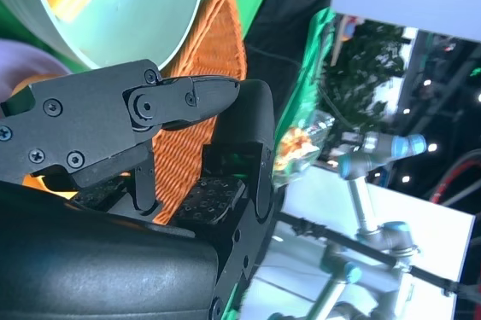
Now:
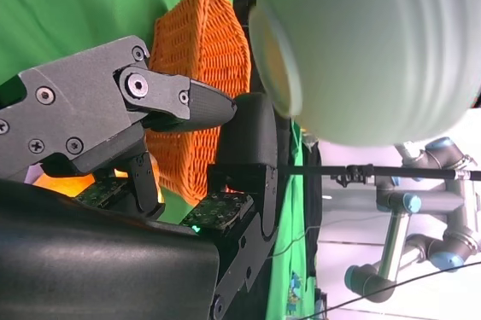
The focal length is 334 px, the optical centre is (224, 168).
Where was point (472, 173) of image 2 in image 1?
[413, 268]
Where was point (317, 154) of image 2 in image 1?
[281, 196]
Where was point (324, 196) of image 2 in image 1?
[275, 237]
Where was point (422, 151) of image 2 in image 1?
[379, 227]
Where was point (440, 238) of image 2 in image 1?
[366, 314]
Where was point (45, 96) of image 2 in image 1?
moved
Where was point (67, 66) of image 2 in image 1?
moved
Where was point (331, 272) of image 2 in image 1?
[256, 311]
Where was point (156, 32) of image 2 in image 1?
hidden
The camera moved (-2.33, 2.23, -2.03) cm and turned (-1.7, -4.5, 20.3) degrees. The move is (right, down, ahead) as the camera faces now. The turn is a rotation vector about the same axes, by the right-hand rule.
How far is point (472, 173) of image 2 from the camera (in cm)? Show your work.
Match in image 1: (413, 268)
Lens distortion: small
Corrected for the turn = (413, 268) rotated by (1.7, 4.5, -20.3) degrees = (471, 183)
Parallax in y = 183 − 173 = 10 px
Pixels from centre = 183 − 168 = 15 px
Depth = (focal length × move down − pixels from centre × move ahead) / parallax = (334 × 2.23 − 15 × (-2.03)) / 10 = (744.82 − (-30.45)) / 10 = 775.27 / 10 = 77.5 cm
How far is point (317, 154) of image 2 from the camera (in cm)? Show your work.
Match in image 1: (281, 196)
Lens distortion: small
Corrected for the turn = (281, 196) rotated by (1.7, 4.5, -20.3) degrees = (312, 160)
Parallax in y = 160 − 154 = 6 px, too small to triangulate
Depth by eye ≈ 124.7 cm
